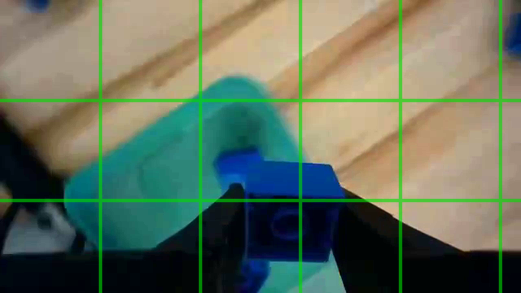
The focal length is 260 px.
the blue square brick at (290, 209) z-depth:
8.1 cm
